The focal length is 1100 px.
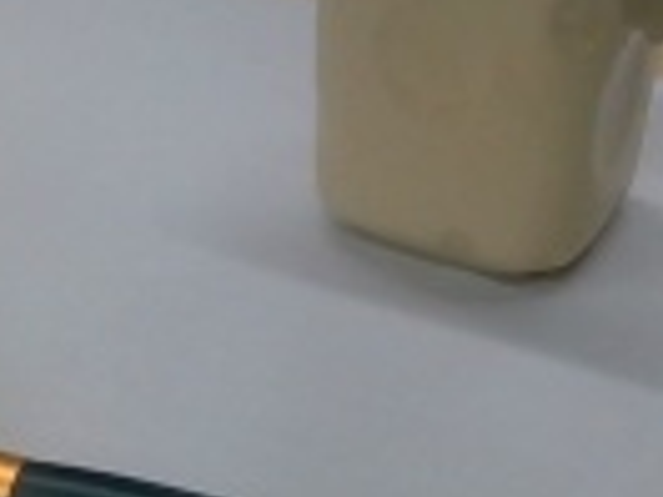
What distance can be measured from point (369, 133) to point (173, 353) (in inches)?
3.16

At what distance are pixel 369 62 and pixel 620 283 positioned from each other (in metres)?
0.092

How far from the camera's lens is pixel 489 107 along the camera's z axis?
0.273 m

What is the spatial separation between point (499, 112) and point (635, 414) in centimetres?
7.9

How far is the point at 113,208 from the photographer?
1.089 feet

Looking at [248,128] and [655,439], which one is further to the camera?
[248,128]

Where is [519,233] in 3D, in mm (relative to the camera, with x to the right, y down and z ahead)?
(49, -4, 289)

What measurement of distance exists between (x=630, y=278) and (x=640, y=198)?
5.0 centimetres

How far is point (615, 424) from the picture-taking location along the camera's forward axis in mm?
252

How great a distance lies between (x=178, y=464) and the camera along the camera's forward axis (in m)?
0.235

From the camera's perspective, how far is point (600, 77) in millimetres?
272

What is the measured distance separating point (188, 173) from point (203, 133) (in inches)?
1.27

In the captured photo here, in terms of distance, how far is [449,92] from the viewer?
0.277 metres

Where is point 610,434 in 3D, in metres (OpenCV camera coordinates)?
(0.062, 0.042, 0.248)

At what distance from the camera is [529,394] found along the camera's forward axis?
10.21 inches

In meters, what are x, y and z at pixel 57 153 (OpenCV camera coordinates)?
(-0.093, -0.032, 0.365)

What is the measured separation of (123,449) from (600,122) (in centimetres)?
14.4

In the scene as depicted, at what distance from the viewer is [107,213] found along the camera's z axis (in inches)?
12.99

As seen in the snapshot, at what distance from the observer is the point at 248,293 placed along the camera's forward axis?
0.294m
